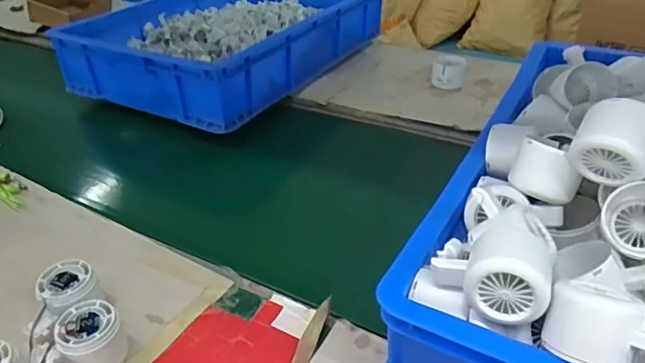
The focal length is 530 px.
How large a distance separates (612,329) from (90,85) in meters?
0.890

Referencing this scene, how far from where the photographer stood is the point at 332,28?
1.023 m

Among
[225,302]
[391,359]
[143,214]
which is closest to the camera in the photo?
[391,359]

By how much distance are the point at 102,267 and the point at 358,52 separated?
72.7 centimetres

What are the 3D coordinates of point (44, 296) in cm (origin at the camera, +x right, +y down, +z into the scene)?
(-27.7, 11.4, 51.9)

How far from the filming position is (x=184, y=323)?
1.790 feet

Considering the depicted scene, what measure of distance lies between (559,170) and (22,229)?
632 mm

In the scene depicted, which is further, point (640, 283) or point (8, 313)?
point (8, 313)

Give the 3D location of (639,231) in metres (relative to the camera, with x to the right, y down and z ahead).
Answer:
(0.258, 0.041, 0.439)

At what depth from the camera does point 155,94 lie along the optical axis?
2.914ft

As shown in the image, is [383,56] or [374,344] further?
[383,56]

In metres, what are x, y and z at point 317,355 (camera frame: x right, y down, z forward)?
(-0.005, 0.166, 0.505)

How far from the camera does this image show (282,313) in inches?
21.51

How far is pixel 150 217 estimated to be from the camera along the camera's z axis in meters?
1.160

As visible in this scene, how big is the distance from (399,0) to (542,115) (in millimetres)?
2367

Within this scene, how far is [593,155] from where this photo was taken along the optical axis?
16.54 inches

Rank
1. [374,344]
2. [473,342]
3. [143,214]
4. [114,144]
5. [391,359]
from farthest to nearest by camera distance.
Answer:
[143,214]
[114,144]
[374,344]
[391,359]
[473,342]

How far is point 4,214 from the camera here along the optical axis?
0.710m

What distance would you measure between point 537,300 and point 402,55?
82.7 cm

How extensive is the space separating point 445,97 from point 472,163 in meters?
0.413

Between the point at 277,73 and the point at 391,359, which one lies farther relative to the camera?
the point at 277,73

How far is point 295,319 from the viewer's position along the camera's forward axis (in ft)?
1.763

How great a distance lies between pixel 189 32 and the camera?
1.081 metres
